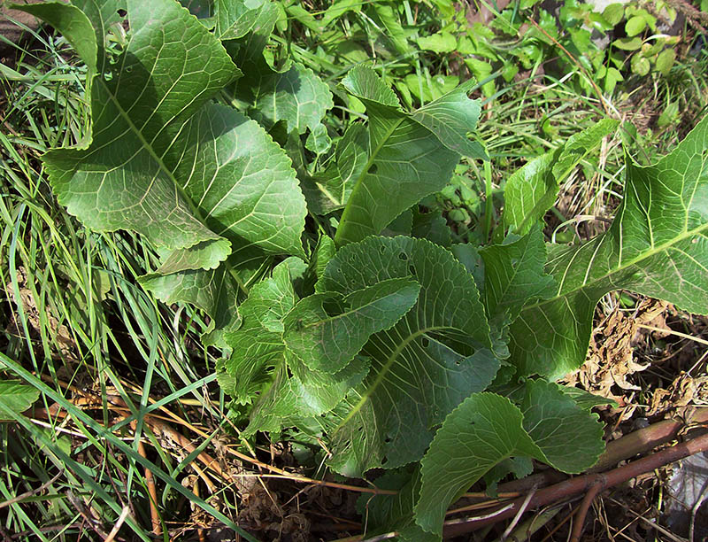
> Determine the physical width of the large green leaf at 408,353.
Around 15.4 cm
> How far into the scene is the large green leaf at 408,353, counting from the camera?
Around 67.4 cm
